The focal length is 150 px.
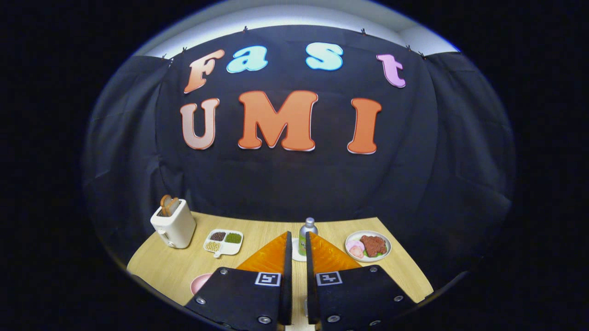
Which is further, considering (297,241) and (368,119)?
(368,119)

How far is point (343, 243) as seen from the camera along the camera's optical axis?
52.4cm

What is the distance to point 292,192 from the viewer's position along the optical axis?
2.437 feet

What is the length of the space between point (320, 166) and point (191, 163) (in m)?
0.74

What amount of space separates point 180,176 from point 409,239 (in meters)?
1.53

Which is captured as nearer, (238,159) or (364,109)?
(364,109)

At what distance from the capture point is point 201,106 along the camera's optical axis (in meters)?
0.60

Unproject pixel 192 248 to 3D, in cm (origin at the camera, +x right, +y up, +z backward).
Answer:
(-43.3, -36.3, -42.3)

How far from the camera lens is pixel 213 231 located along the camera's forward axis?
547 millimetres

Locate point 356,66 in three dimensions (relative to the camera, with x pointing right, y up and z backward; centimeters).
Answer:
(28.0, 57.8, -50.7)

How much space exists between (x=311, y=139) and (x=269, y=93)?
30.5 centimetres

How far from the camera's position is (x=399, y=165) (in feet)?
2.21

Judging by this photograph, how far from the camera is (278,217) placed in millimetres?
801

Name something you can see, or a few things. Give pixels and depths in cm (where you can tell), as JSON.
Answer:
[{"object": "wooden desk", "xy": [161, 266]}, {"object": "pink plate", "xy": [200, 282]}, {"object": "white toaster", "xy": [174, 224]}, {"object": "small bottle", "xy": [309, 227], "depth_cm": 42.8}]

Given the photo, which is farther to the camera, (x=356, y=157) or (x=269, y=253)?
(x=356, y=157)

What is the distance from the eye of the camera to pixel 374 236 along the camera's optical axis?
51.9cm

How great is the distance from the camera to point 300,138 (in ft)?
2.11

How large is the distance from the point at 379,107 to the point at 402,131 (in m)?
0.19
